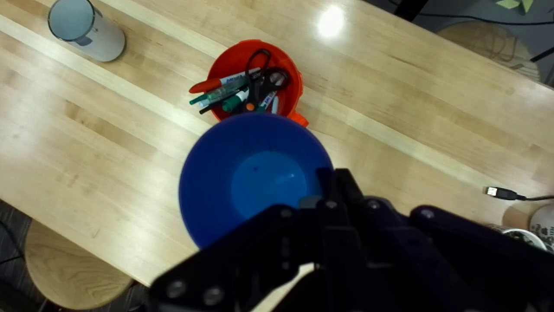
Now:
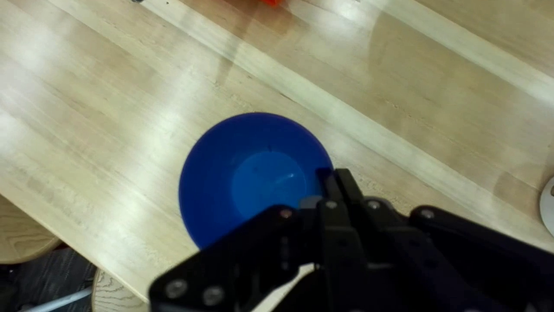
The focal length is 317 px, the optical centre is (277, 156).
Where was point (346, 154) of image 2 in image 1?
hidden
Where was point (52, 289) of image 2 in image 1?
out of view
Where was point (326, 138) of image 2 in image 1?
hidden
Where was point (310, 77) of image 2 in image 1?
hidden
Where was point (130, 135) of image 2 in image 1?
hidden
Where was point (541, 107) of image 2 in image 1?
[467, 188]
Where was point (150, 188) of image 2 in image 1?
hidden
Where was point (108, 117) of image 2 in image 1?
hidden
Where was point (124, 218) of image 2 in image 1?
hidden
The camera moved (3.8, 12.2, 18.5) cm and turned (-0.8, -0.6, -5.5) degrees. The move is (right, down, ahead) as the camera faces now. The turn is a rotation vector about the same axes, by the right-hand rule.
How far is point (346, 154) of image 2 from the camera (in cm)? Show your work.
In image 1: hidden, so can't triangulate
Depth ≈ 33.0 cm
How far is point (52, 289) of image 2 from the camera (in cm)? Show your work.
In image 1: out of view, so can't triangulate
Depth ≈ 124.6 cm
